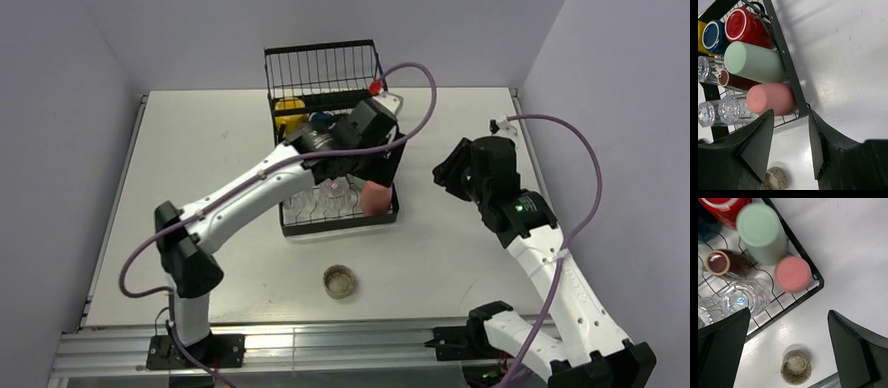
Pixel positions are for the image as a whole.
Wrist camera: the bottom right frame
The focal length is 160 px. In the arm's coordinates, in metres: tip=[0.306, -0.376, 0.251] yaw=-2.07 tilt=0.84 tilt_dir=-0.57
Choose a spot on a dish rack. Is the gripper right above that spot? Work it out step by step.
Dish rack: pixel (820, 282)
Going straight down, the gripper lands at: (785, 297)
Gap right in the picture ≈ 0.076 m
Gap up in the picture ≈ 0.037 m
Picture right, in the arm's axes = (cos(yaw), sin(yaw)) = (cos(-2.07), sin(-2.07)) = (-0.479, -0.878)
Picture up, in the arm's axes = (-sin(yaw), cos(yaw)) = (0.878, -0.479)
Move = gap right · picture right + gap up · picture up = 0.076 · (-0.479, -0.878) + 0.037 · (0.878, -0.479) = (-0.004, -0.084) m
New position = tip + move = (0.306, -0.376) + (-0.004, -0.084) = (0.302, -0.460) m
Length of the move = √((-0.004)² + (-0.084)²) = 0.084 m
Lined up (within 0.02 m)? 0.084 ≥ 0.02, so no
